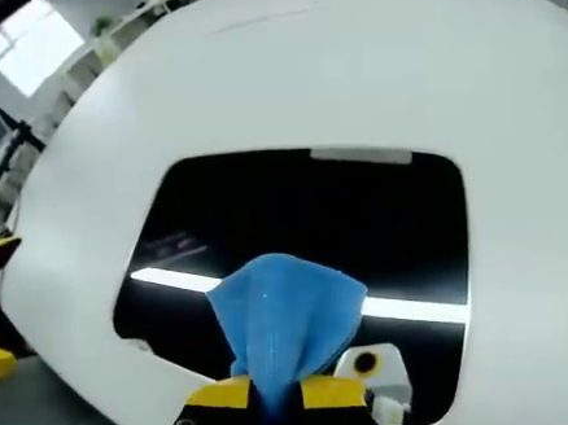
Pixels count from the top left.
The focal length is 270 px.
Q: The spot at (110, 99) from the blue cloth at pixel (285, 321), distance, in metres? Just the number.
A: 0.579
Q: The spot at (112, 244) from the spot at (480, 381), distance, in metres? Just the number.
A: 0.293
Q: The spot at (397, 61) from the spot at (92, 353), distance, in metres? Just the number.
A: 0.389
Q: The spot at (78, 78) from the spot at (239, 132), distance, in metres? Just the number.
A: 4.682
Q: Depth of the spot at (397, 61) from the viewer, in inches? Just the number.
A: 9.1
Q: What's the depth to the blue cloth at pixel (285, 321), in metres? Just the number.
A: 0.100
